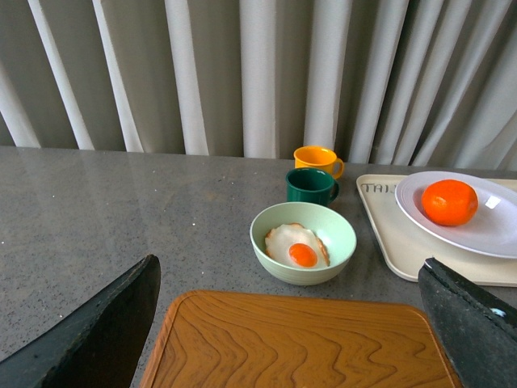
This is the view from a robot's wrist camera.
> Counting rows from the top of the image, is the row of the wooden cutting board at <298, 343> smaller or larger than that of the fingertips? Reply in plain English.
The row number is larger for the wooden cutting board at <298, 343>.
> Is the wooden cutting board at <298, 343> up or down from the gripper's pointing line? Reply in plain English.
In the gripper's own frame, pointing straight at the wooden cutting board at <298, 343> requires the gripper to move down.
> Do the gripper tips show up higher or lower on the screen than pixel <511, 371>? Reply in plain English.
In the photo, the gripper tips appear higher than pixel <511, 371>.
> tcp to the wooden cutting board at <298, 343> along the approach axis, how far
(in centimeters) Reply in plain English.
Along the gripper's pointing direction, the wooden cutting board at <298, 343> lies ahead of the fingertips by 12.6 cm.
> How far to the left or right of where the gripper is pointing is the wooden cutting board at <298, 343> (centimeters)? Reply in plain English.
To be in line with the wooden cutting board at <298, 343>, the fingertips should slide 3.2 cm right.
